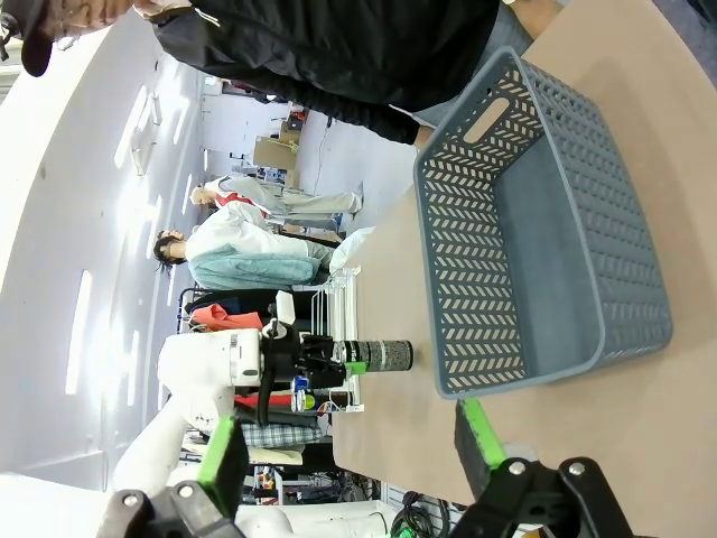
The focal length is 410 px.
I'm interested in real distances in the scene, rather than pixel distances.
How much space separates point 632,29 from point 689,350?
0.368 m

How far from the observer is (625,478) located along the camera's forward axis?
1.088ft

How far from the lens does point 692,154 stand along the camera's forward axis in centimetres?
27.8

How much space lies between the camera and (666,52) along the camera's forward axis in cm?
28.9

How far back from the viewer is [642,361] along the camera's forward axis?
0.344 metres

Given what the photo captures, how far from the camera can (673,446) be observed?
0.903 ft

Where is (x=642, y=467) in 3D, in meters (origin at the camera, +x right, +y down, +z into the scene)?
(0.296, 0.190, 0.311)

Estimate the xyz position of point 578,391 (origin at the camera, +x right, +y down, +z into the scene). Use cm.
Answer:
(28.3, 13.8, 44.6)

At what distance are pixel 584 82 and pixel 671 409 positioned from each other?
0.427 metres

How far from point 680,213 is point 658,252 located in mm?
49

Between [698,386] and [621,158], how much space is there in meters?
0.263

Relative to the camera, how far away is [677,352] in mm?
297

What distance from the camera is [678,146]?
29.7 cm

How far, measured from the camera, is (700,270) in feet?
0.899

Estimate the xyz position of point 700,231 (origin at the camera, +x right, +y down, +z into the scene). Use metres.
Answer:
(0.319, -0.046, 0.274)

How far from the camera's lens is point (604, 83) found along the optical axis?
409 mm

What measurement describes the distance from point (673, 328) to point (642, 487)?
0.538ft
